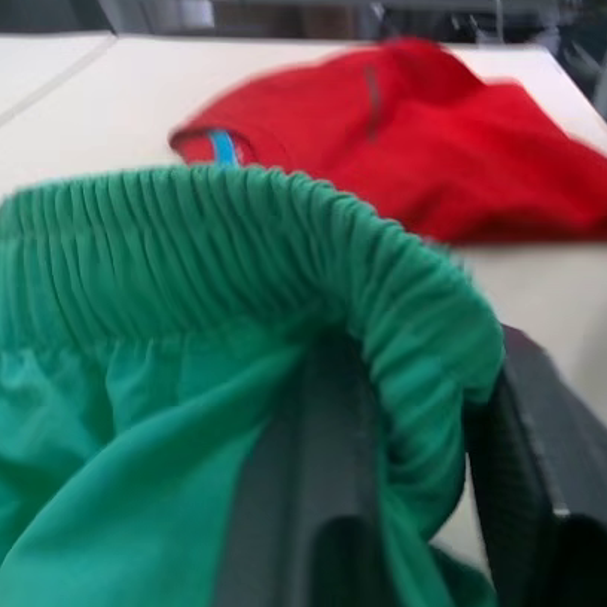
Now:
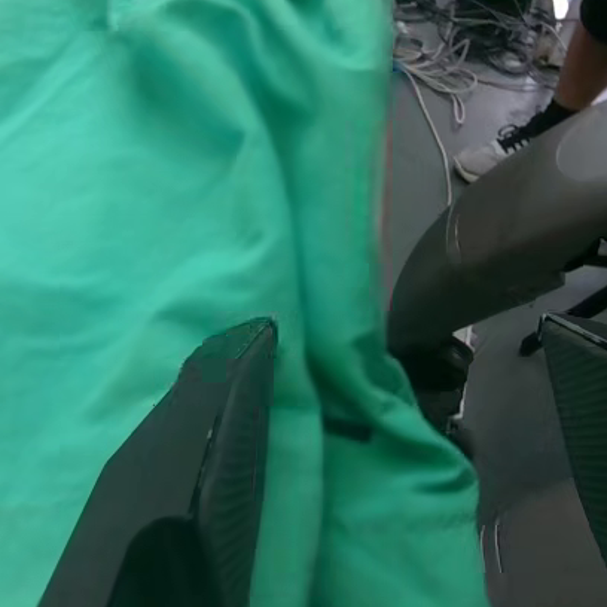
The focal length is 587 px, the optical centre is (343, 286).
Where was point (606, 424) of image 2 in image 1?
on the gripper
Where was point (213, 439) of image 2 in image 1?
on the gripper
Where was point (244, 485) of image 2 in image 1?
on the gripper
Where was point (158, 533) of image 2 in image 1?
on the gripper
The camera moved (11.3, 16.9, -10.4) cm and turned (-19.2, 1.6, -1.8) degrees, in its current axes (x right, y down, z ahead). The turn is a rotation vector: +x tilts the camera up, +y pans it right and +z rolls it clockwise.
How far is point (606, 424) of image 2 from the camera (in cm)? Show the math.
Same point in image 1: it moves with the camera, so can't triangulate
Estimated depth ≈ 8.1 cm
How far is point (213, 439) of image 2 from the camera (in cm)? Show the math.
Same point in image 1: it moves with the camera, so can't triangulate
Estimated depth ≈ 6.6 cm
